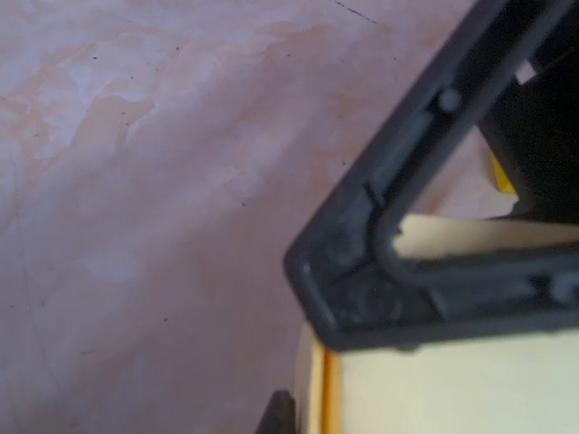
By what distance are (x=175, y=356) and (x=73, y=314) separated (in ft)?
0.14

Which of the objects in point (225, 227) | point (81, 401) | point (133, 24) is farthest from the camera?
point (133, 24)

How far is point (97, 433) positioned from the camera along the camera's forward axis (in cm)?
14.1

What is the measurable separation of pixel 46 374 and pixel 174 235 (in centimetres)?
6.2

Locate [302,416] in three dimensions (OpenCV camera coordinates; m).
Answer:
(0.003, 0.035, 0.078)

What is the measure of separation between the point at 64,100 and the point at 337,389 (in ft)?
0.67

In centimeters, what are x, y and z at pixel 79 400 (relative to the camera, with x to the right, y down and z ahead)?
(-7.0, 5.7, 14.5)

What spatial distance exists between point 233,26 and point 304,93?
0.229 ft

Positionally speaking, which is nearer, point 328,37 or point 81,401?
point 81,401

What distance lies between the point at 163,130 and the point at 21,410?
12.0cm

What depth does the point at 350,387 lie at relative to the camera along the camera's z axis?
0.221 ft

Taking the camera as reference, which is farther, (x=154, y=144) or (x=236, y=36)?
(x=236, y=36)

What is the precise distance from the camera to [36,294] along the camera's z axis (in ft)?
0.53

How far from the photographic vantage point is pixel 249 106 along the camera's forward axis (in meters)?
0.21

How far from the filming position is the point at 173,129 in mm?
204

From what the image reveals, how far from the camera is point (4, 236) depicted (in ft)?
0.56

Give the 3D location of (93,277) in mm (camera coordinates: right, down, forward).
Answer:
(-77, 21, 166)

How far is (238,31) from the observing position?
24.5 centimetres

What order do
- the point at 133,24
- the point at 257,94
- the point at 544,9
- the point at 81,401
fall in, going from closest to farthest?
the point at 544,9, the point at 81,401, the point at 257,94, the point at 133,24

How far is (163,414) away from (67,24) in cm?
21.3

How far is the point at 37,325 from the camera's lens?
0.513 feet

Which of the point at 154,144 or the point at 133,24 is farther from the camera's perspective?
the point at 133,24

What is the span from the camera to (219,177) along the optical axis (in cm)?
19.2
